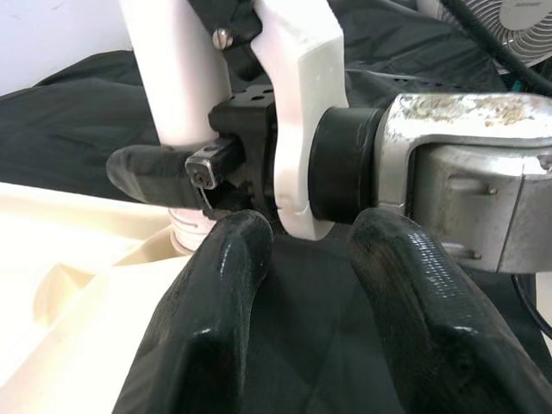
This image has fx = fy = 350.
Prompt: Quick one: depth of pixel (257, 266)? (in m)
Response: It's 0.086 metres away.

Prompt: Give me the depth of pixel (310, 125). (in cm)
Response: About 12.3 centimetres.

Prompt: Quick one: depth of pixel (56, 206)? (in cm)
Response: I'd estimate 24.0 centimetres.

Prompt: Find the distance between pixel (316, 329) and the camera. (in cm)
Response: About 20.7 centimetres.

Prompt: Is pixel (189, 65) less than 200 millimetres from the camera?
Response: yep

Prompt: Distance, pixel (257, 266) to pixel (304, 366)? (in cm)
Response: The distance is about 12.8 centimetres.

